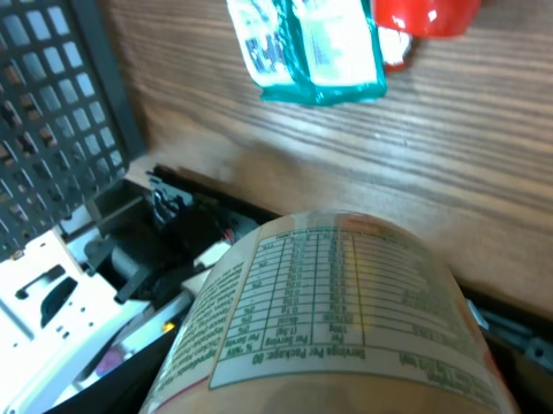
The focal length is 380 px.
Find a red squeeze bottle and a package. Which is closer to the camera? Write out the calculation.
Red squeeze bottle: pixel (424, 17), depth ≈ 19.4 cm
Package: pixel (309, 44), depth ≈ 28.6 cm
Depths: 19.4 < 28.6
Closer: red squeeze bottle
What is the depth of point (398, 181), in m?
0.331
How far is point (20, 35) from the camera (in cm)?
37.5
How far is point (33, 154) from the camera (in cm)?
42.1
